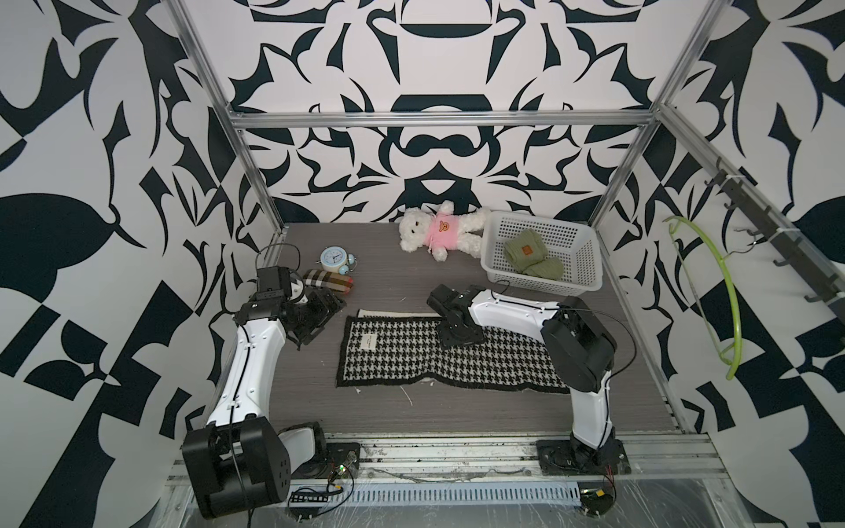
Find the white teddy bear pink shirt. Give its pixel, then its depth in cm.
(442, 230), 109.3 cm
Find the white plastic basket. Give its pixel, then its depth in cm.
(558, 255), 112.6 cm
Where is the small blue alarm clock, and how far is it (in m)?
(332, 258), 1.065 m
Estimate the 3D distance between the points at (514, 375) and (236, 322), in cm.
66.3
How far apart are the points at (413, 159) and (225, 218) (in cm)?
57.9
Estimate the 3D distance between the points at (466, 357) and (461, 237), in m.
0.385
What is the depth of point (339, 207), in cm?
119.7
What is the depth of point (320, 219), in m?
1.257
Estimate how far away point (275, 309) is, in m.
0.563
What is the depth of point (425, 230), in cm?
108.9
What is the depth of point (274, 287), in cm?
63.5
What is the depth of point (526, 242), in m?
1.052
